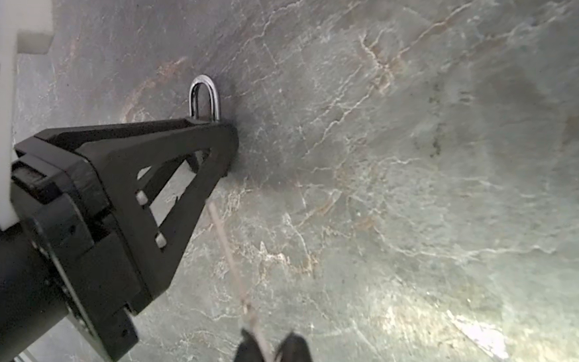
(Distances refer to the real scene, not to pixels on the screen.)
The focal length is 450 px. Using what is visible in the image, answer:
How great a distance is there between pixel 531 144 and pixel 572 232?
0.025 meters

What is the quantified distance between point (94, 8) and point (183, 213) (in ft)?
0.724

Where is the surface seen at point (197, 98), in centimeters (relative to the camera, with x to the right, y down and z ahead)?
(-5.3, -4.6, 25.4)

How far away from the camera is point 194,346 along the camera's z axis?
299mm

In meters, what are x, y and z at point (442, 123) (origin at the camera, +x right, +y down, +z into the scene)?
(0.052, -0.019, 0.153)

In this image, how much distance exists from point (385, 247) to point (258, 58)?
10.0cm

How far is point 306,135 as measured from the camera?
0.650 feet

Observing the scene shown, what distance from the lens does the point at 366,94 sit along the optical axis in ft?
0.566

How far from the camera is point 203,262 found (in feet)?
0.904

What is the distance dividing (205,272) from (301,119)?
0.123m

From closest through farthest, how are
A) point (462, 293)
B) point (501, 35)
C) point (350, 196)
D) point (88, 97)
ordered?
point (501, 35)
point (462, 293)
point (350, 196)
point (88, 97)

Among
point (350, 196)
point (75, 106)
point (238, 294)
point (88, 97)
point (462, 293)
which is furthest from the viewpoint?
point (75, 106)

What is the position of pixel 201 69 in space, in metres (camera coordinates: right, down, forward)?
(-0.051, -0.061, 0.247)

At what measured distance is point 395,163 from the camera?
16.9 cm

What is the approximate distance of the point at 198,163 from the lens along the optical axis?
236 millimetres

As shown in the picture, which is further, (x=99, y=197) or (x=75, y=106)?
(x=75, y=106)

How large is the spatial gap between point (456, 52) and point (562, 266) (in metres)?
0.066

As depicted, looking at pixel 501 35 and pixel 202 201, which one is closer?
pixel 501 35

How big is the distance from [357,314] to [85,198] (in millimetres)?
117

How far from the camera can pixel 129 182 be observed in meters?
0.179

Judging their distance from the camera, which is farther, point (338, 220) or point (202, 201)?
point (202, 201)

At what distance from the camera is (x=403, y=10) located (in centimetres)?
15.4

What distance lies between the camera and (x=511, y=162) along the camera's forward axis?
0.141 meters
